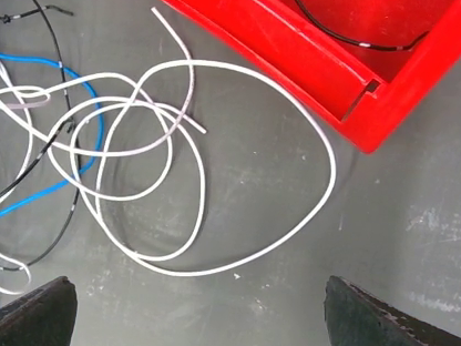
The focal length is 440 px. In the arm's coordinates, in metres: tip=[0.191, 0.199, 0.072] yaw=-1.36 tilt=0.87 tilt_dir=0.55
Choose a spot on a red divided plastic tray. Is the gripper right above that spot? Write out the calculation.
Red divided plastic tray: at (377, 0)
Going straight down, the gripper lands at: (247, 261)
Offset right in the picture ≈ 0.054 m
Offset up in the picture ≈ 0.110 m
Picture right, in the arm's axes = (cos(yaw), sin(yaw)) = (cos(-1.36), sin(-1.36)) = (0.209, -0.978)
Picture up, in the arm's axes = (-sin(yaw), cos(yaw)) = (0.978, 0.209)
Move = offset right × picture right + offset up × picture up = 0.054 × (0.209, -0.978) + 0.110 × (0.978, 0.209) = (0.119, -0.030) m
New position = tip + move = (0.191, 0.199) + (0.119, -0.030) = (0.310, 0.169) m
Distance to move = √(0.119² + (-0.030)²) = 0.123 m
Lined up (within 0.02 m)? 0.123 ≥ 0.02, so no
